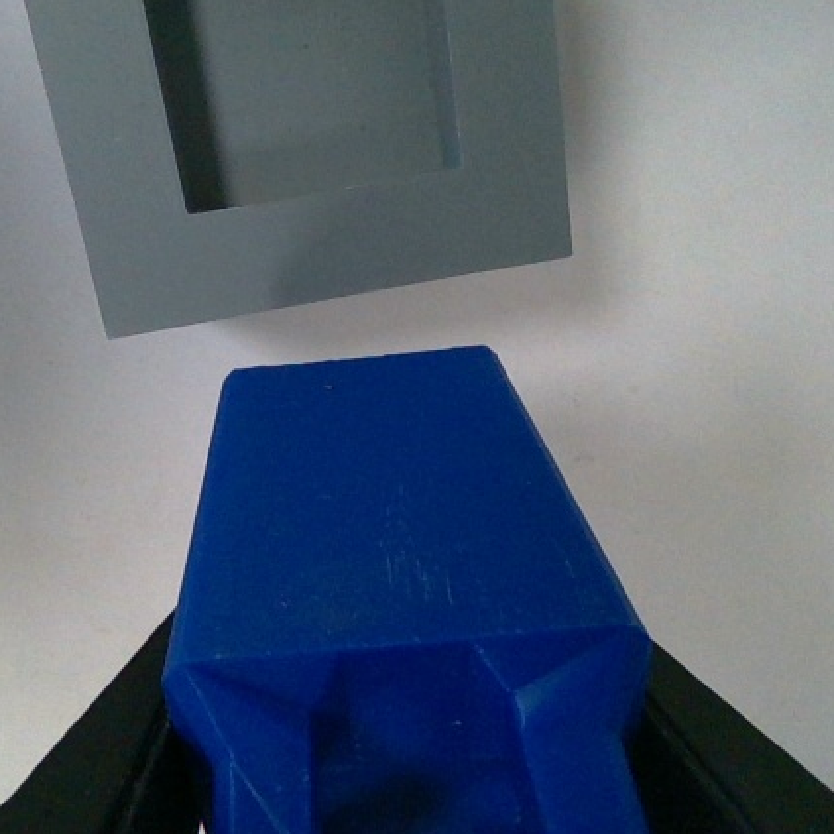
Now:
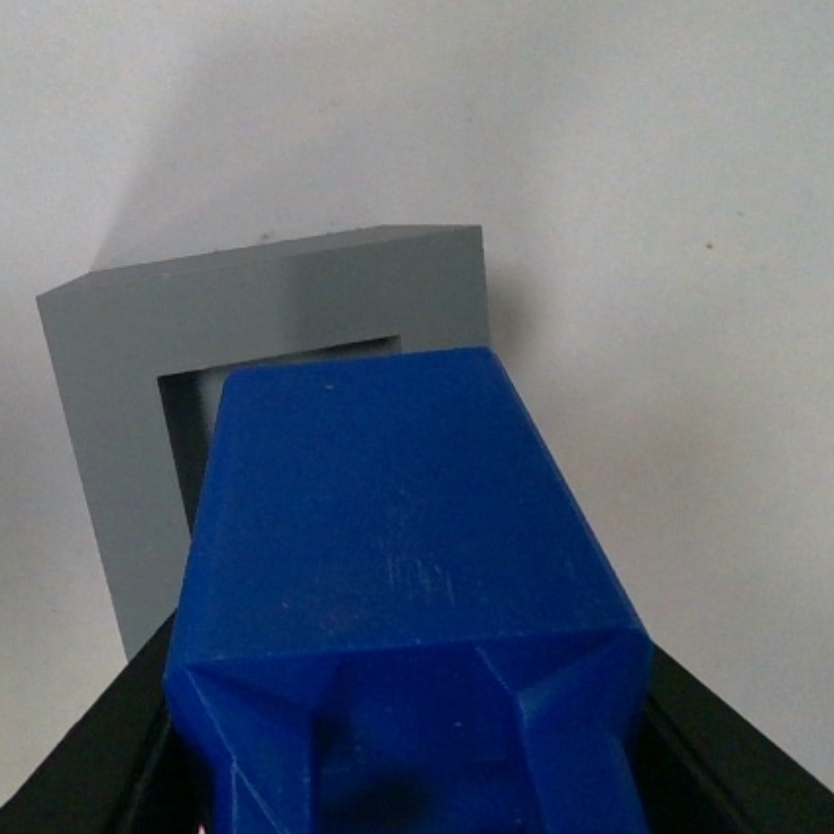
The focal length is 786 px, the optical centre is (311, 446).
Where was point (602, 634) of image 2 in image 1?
on the gripper
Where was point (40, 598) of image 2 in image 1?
[35, 345]
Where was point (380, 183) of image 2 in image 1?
out of view
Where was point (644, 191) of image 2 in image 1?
out of view
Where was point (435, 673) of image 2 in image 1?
on the gripper
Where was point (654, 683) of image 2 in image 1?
on the gripper
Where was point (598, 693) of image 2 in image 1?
on the gripper
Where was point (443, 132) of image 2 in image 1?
out of view
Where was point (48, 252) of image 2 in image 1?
out of view
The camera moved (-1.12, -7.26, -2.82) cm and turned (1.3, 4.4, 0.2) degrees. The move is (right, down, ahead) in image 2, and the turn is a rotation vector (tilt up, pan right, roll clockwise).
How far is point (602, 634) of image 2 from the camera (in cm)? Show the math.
In image 1: it moves with the camera, so can't triangulate
Estimated depth ≈ 7.0 cm
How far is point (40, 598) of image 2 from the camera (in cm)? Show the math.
In image 1: (35, 345)
Lens distortion: small
With the camera's turn undone = (35, 345) rotated by (-1.3, -4.4, -0.2) degrees = (-34, 361)
Shift in y = 361 - 598 = -237 px
Pixels from centre = 361 - 446 = -85 px
Depth = (focal length * move down - pixels from centre * move ahead) / shift = (786 * (-7.26) - (-85) * (-2.82)) / (-237) = (-5706.36 - 239.7) / (-237) = -5946.06 / (-237) = 25.1 cm
